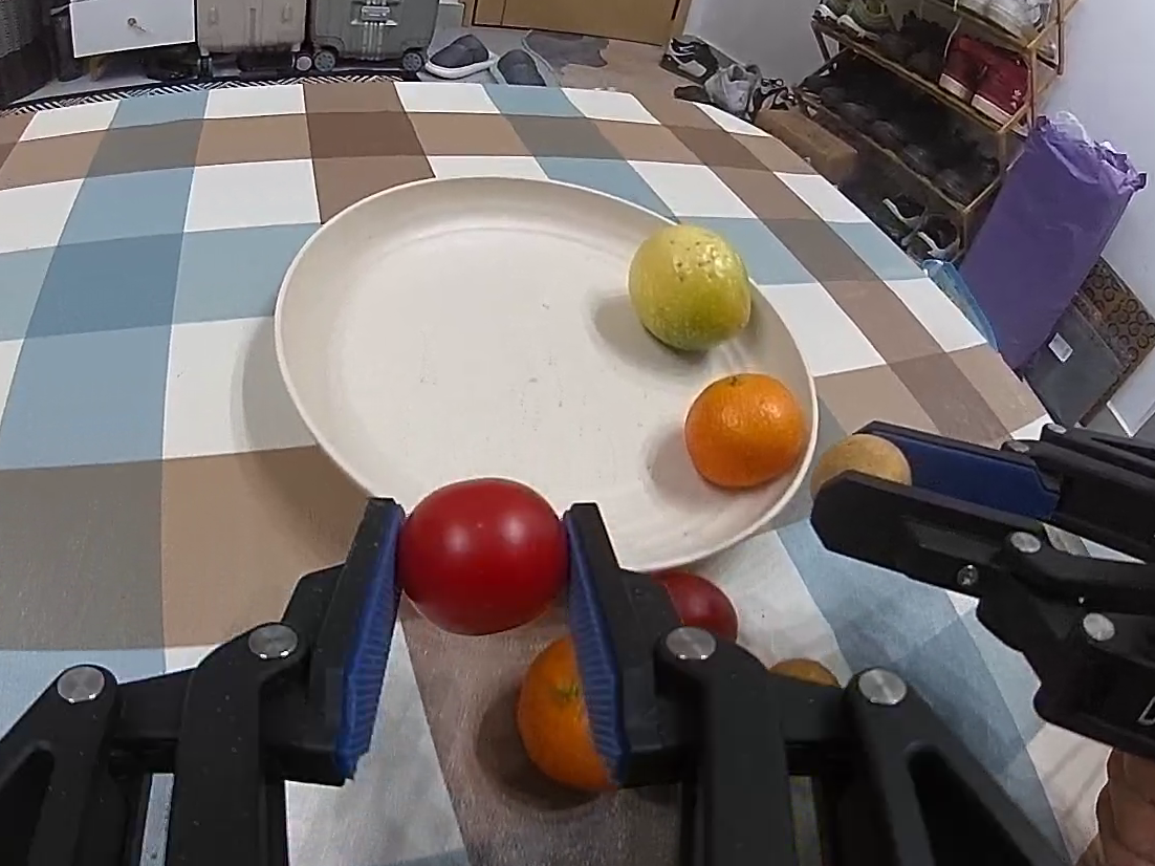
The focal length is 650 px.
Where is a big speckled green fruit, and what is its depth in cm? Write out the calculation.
Pixel: (689, 283)
Endpoints: (660, 229), (717, 343)
Apparent size = √((717 - 660)² + (343 - 229)²) = 127 px
Actual size ≈ 5.0 cm
Distance = focal length × actual size / apparent size = 650 × 5.0 / 127 = 25.6 cm
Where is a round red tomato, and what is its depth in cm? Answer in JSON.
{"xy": [485, 554], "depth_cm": 10.5}
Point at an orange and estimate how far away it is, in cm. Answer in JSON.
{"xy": [747, 426], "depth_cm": 19.3}
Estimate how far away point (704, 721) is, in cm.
6.4
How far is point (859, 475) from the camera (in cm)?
12.1
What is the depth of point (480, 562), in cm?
10.5
